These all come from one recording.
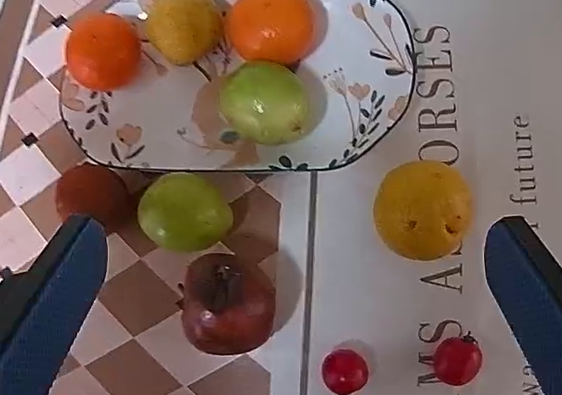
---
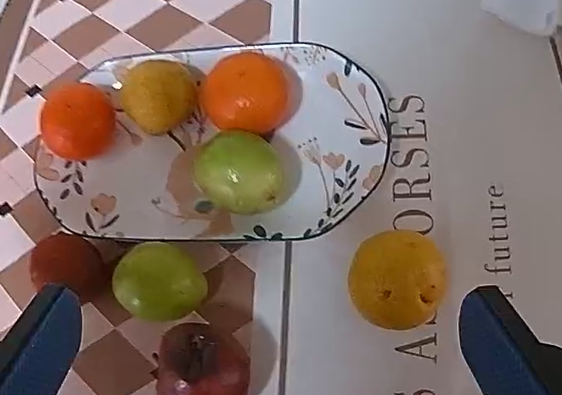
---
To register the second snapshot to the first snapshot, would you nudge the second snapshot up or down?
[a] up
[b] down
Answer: a
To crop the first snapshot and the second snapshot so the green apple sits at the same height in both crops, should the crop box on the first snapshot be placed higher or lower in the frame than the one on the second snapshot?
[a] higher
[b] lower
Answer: a
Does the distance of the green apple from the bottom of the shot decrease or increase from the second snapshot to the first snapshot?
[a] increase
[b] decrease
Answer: a
